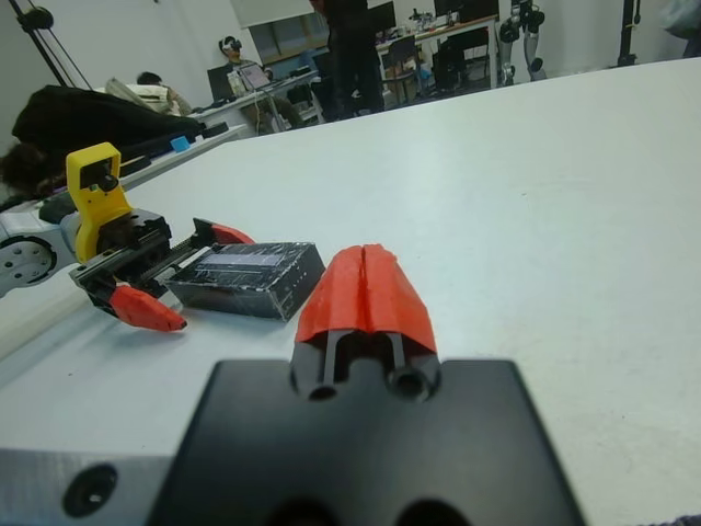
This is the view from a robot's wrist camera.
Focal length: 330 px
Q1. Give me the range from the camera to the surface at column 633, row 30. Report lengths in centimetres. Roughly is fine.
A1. 219

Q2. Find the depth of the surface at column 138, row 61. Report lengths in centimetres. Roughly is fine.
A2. 248

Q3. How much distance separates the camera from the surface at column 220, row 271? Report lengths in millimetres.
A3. 237

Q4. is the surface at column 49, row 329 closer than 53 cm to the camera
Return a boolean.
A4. True

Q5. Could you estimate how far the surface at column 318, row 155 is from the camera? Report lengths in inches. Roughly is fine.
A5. 22

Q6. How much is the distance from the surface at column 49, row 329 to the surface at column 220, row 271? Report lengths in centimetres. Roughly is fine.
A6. 20

